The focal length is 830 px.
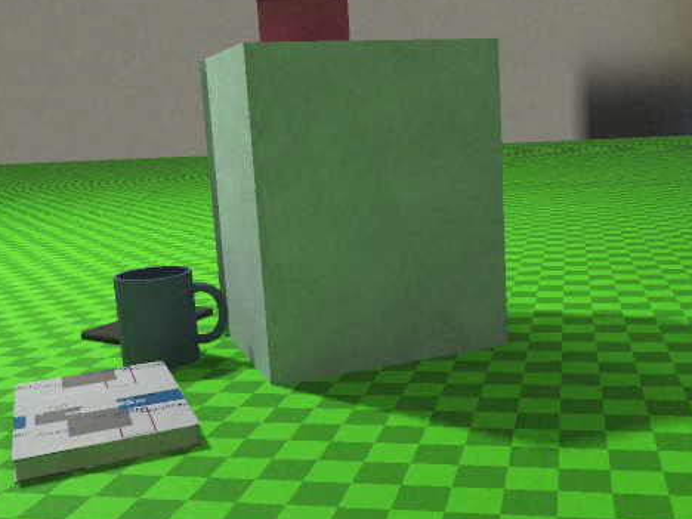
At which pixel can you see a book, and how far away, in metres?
(99, 420), 0.649 metres

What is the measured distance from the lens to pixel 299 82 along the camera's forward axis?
71.9 centimetres

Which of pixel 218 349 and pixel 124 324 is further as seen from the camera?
pixel 218 349

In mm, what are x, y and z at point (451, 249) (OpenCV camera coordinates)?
(102, -10, 790)

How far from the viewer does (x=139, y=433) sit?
61.5 centimetres

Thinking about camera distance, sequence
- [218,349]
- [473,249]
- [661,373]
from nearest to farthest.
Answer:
[661,373]
[473,249]
[218,349]

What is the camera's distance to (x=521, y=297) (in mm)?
1021

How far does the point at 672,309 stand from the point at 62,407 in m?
0.642

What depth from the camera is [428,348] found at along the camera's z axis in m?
0.797

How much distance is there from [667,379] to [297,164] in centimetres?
36.9

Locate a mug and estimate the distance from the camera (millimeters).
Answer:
(163, 315), 817 millimeters

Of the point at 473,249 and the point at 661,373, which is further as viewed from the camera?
the point at 473,249

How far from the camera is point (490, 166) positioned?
79.1cm

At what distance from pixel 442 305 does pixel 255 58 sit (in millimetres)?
289

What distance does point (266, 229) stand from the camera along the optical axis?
730 mm

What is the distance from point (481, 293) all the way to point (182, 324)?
0.971 feet

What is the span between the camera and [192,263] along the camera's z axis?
56.09 inches

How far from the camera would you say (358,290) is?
76.5cm

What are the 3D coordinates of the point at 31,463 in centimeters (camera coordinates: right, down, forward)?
(-21.6, 14.1, 59.1)
